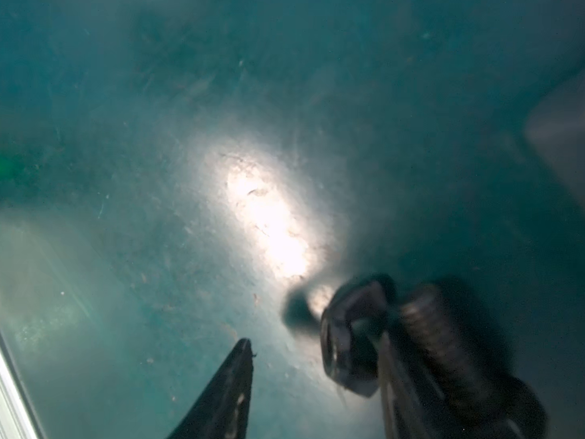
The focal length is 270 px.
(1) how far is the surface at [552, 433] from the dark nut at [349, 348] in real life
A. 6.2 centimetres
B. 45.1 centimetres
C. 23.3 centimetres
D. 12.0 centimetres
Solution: A. 6.2 centimetres
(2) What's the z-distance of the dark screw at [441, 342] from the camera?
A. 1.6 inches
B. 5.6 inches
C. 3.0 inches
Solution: C. 3.0 inches
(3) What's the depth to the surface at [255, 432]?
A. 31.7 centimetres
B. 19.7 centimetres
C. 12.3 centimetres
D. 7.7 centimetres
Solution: C. 12.3 centimetres
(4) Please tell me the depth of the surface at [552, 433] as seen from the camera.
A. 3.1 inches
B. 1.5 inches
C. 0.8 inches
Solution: A. 3.1 inches
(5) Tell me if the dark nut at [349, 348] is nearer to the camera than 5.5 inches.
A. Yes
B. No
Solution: A. Yes
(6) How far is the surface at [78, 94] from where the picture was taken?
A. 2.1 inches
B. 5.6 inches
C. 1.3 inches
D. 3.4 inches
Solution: B. 5.6 inches
